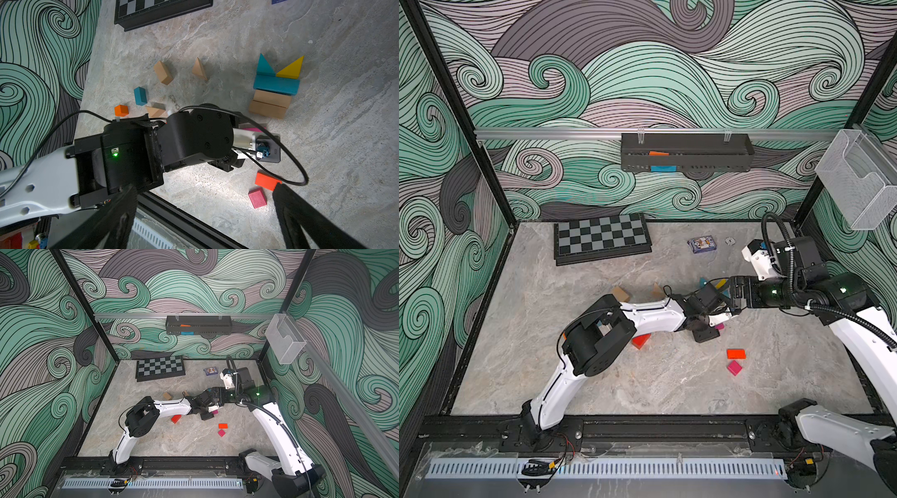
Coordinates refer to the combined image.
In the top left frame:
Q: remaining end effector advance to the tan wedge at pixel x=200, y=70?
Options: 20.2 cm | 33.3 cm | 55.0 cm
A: 33.3 cm
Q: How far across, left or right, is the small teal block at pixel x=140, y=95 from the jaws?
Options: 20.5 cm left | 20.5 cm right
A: 20.5 cm left
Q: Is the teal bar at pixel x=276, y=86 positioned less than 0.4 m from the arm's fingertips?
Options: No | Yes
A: Yes
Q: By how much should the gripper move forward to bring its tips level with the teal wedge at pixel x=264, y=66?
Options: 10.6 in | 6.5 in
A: 10.6 in
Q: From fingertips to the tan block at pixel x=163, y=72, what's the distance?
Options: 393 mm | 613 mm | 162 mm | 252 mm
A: 393 mm
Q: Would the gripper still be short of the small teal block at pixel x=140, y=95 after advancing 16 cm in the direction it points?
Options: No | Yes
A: Yes
